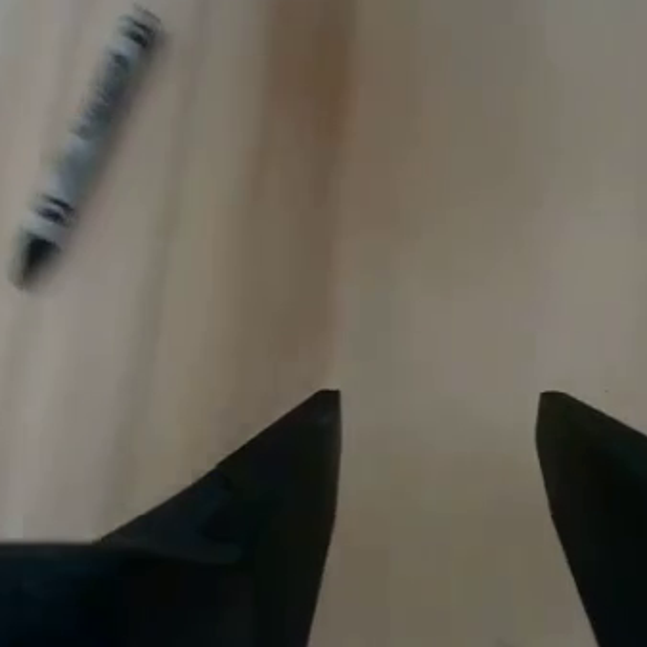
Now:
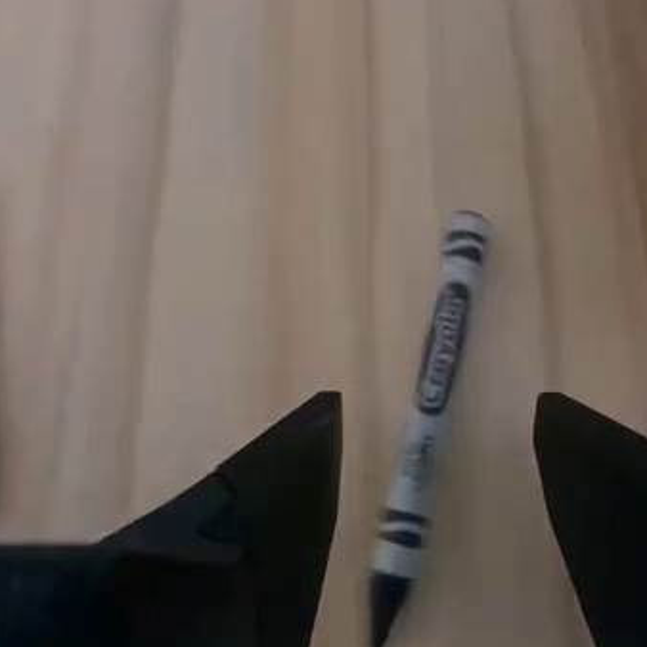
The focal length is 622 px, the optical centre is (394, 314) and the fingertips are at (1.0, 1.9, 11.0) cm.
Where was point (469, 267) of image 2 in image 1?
[134, 48]
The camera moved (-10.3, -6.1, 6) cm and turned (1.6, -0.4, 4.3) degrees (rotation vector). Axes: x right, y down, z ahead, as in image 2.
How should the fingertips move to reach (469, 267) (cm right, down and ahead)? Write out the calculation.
In image 1: (134, 48)
Lens distortion: small
With the camera's turn undone = (134, 48) rotated by (-1.6, 0.4, -4.3) degrees = (124, 89)
Shift in x = 124 - 469 = -345 px
Pixels from centre = 124 - 394 = -270 px
Depth = (focal length × move right - pixels from centre × move ahead) / shift = (622 × (-10.3) - (-270) × 6) / (-345) = (-6406.6 - (-1620)) / (-345) = -4786.6 / (-345) = 13.9 cm
Right of the camera = (x - centre x) × depth / focal length = (469 - 394) × 13.9 / 622 = 1.7 cm
Down from the camera = (y - centre y) × depth / focal length = (267 - 314) × 13.9 / 622 = -1.1 cm
Offset = (right, down, depth) - fingertips = (1.7, -1.1, 13.9) - (1.0, 1.9, 11.0) = (0.7, -3.0, 2.9) cm
Between the fingers? no
